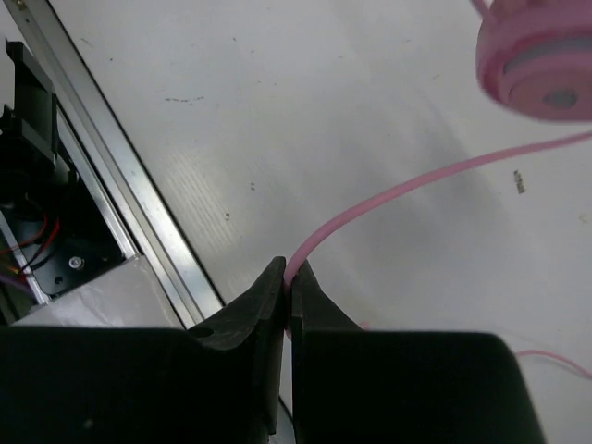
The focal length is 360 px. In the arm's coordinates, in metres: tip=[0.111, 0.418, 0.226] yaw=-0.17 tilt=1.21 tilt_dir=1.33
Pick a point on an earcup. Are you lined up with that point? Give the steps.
Earcup: pixel (535, 45)
Where the gripper would land if lowered straight down: (261, 310)
Error right in the picture ≈ 0.128 m
Error up in the picture ≈ 0.121 m
Picture right, in the arm's axes = (cos(yaw), sin(yaw)) = (cos(-0.17), sin(-0.17)) = (0.986, -0.169)
Picture up, in the arm's axes = (-sin(yaw), cos(yaw)) = (0.169, 0.986)
Move = error right × picture right + error up × picture up = 0.128 × (0.986, -0.169) + 0.121 × (0.169, 0.986) = (0.147, 0.098) m
Target = tip + move = (0.111, 0.418) + (0.147, 0.098) = (0.258, 0.516) m
Distance to move = √(0.147² + 0.098²) = 0.177 m
Lined up (within 0.02 m)? 0.177 ≥ 0.02, so no
